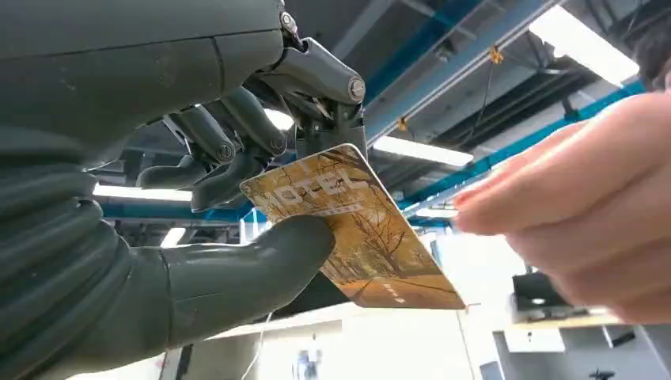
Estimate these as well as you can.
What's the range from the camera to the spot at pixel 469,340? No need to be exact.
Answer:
49 centimeters
